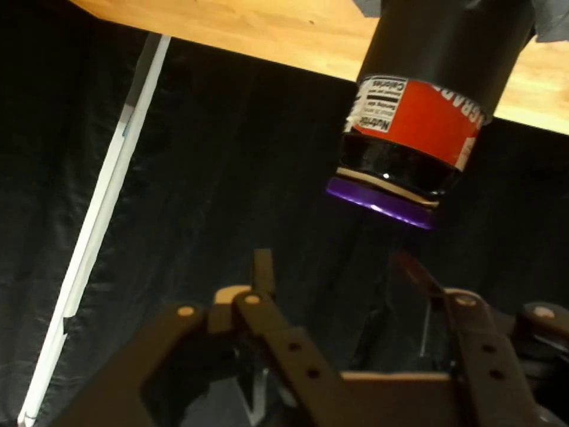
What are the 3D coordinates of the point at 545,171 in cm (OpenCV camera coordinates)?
(38.7, -6.3, 67.8)

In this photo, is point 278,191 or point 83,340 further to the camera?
point 83,340

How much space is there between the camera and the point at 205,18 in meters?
0.51

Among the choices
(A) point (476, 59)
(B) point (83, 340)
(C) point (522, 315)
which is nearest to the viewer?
(C) point (522, 315)

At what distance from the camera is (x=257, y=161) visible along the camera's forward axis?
0.87 meters

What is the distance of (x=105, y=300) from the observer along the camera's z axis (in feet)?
3.28

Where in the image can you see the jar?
(422, 121)

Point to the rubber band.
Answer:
(385, 185)

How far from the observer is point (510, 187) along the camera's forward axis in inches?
27.35

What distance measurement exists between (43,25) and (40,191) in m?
0.32

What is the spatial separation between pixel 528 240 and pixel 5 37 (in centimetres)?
90.1

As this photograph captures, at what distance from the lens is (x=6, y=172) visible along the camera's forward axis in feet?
2.57

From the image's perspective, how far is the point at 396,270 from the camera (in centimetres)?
16.5

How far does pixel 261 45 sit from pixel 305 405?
0.53 metres

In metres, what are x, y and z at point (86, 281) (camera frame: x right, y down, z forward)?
(-0.476, 0.164, 1.016)

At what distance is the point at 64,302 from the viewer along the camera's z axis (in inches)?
39.67

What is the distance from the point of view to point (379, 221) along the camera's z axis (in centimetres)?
77.6

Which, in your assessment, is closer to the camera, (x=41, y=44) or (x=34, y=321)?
(x=41, y=44)

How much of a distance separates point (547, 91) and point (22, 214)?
884 mm
